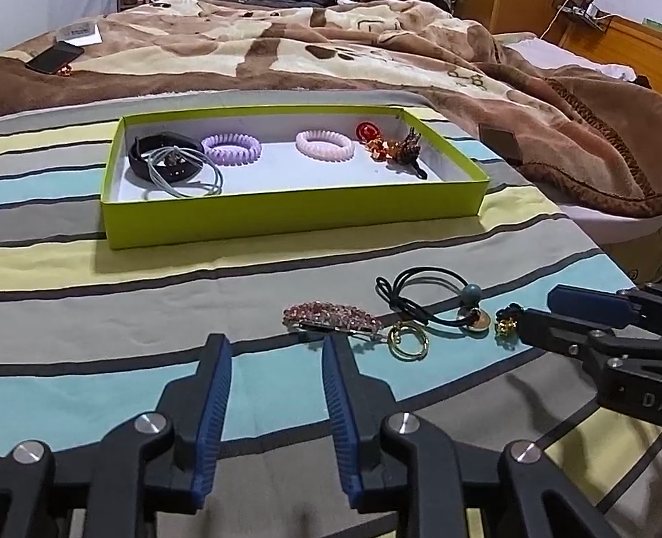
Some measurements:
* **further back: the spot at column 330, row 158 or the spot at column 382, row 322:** spot at column 330, row 158
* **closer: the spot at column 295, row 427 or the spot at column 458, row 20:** spot at column 295, row 427
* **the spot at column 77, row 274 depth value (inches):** 8
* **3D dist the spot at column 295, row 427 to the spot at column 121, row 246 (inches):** 6
